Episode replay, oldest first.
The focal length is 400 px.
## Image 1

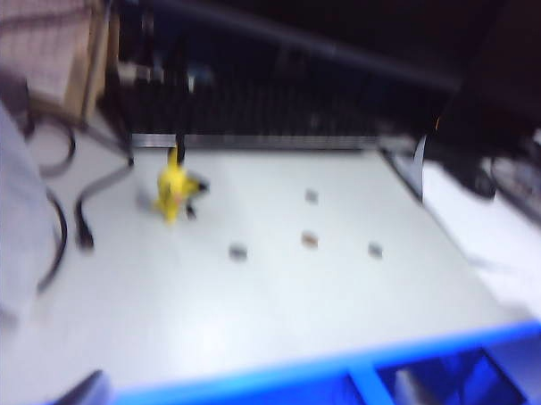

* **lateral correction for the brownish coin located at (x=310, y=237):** right
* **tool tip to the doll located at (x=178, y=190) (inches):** 12.0
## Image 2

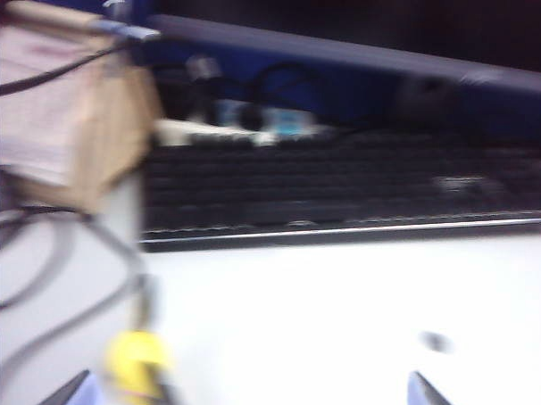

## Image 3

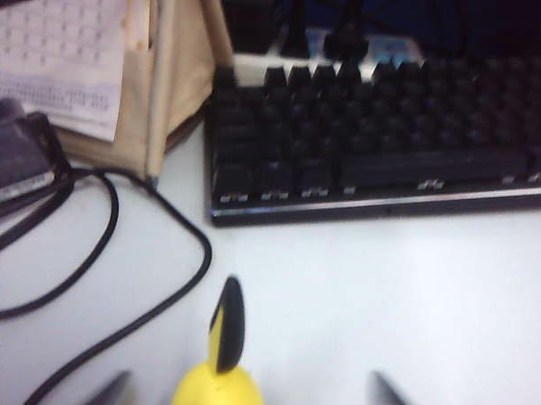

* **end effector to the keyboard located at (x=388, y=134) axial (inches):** 7.2
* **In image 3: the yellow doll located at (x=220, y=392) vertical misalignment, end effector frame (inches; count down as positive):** 1.0
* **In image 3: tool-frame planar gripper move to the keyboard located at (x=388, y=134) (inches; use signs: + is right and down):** [2.7, 0.0]
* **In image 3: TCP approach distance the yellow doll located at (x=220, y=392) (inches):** 0.6
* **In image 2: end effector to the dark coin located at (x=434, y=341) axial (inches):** 5.9
